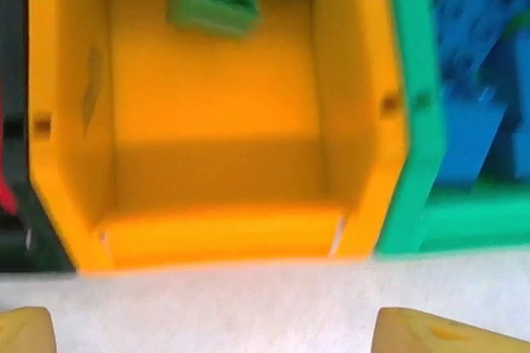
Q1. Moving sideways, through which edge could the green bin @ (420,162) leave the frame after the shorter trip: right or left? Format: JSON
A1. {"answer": "right"}

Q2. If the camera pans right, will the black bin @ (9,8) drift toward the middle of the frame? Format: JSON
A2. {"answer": "no"}

